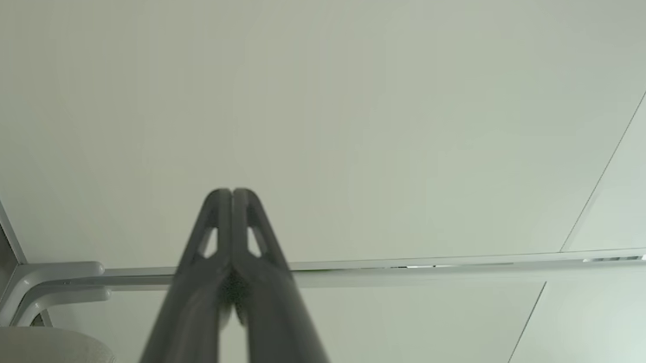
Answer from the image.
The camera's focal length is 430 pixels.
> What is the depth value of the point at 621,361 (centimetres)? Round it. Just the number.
127
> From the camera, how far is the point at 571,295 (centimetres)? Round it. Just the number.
107
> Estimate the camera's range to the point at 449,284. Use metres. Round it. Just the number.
1.02
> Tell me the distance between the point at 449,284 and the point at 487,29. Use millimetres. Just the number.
565
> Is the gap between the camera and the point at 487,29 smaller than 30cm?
Nope
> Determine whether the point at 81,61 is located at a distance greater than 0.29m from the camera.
Yep
